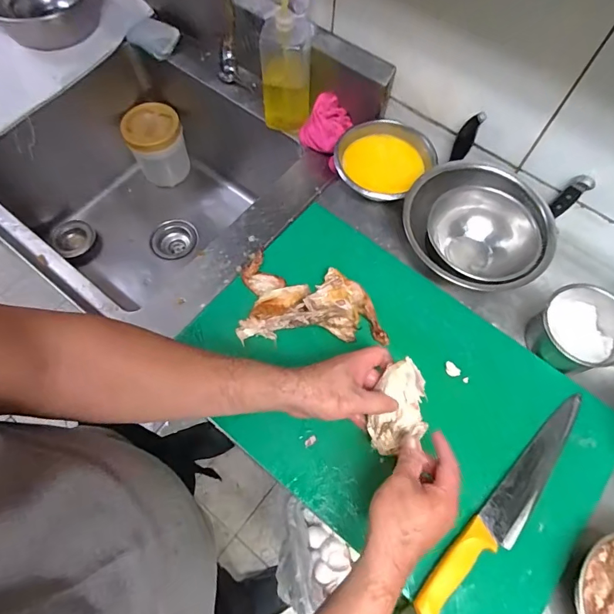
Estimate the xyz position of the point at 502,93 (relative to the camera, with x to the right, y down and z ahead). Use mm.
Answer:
(432, -472, 950)

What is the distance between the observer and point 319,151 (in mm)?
827

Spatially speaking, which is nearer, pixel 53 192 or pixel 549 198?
pixel 549 198

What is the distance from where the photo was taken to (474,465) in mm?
595

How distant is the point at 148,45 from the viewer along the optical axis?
3.094 ft

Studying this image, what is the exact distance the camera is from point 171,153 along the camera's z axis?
1085 millimetres

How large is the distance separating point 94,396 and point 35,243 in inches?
19.65

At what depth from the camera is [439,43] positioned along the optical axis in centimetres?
84.6

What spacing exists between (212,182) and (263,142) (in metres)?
0.183

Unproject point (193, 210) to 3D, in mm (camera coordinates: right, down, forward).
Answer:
(-328, -279, 1241)

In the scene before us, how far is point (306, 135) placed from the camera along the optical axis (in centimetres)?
85.8

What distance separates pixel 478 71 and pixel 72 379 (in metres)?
0.966

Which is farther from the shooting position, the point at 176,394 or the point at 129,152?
the point at 129,152

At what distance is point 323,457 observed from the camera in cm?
58.1

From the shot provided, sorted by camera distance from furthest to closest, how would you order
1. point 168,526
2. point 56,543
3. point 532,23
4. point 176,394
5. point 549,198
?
point 532,23 > point 549,198 > point 176,394 > point 168,526 > point 56,543

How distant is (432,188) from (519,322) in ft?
0.873

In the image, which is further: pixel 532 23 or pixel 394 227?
pixel 532 23

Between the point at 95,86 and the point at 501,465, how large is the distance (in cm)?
116.3

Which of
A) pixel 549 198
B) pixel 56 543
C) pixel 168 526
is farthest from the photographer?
pixel 549 198

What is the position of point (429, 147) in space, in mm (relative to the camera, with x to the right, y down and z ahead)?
(211, -274, 738)

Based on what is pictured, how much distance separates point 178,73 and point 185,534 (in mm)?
984

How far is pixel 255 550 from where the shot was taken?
129.3cm

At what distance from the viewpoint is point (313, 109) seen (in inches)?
33.32
